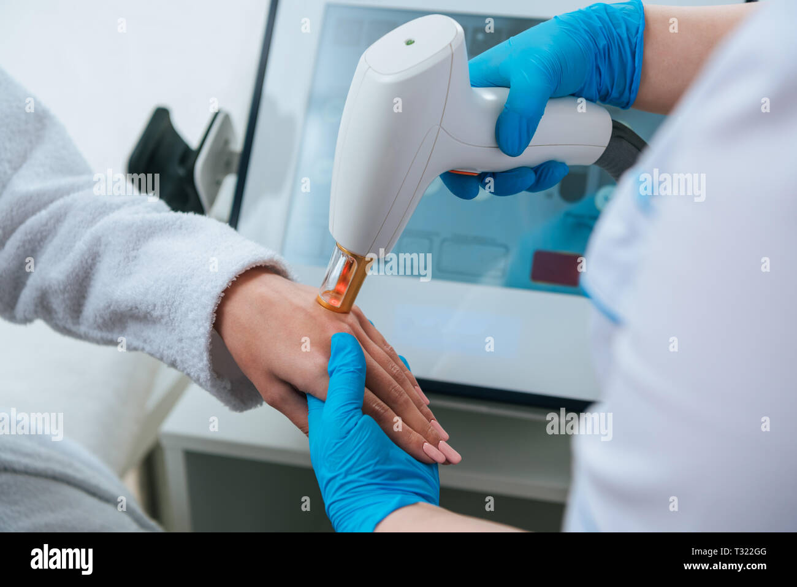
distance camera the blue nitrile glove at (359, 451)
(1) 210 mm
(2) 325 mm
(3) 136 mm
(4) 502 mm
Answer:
4
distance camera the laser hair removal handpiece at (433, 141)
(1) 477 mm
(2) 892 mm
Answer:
1
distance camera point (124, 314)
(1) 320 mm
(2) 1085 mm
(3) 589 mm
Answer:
3
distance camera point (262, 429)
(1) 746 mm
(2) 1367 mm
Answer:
1
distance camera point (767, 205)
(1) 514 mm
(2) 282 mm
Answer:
2
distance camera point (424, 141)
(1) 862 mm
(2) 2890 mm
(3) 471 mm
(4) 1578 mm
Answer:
3
